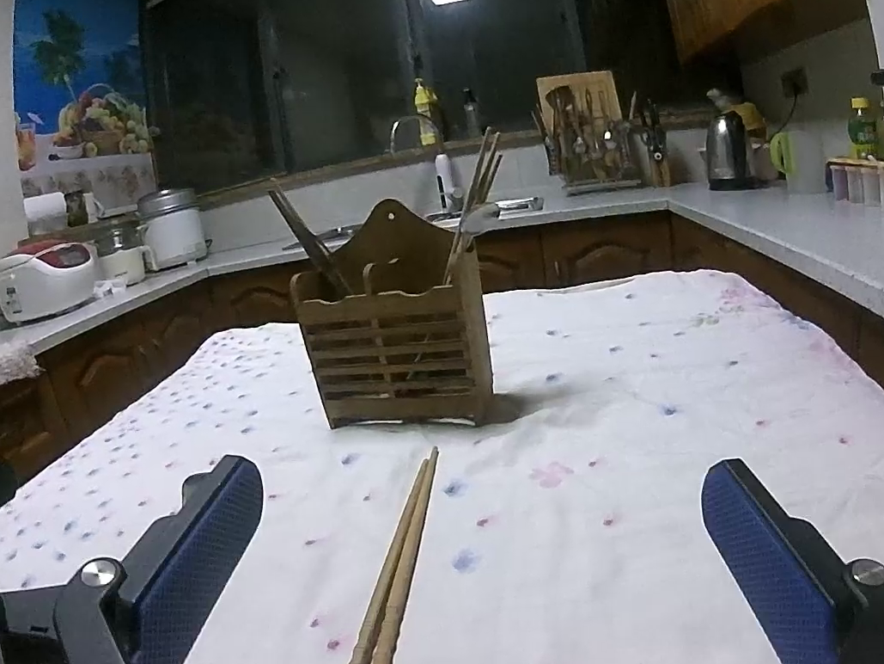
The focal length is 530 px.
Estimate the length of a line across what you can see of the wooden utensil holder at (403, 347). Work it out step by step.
Actual span ≈ 17.2 cm
Edge pixels: (376, 207), (402, 420)
Span in pixels = √((402 - 376)² + (420 - 207)²) = 215 px
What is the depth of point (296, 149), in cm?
231.6
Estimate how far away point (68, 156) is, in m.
1.86
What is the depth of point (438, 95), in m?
2.15
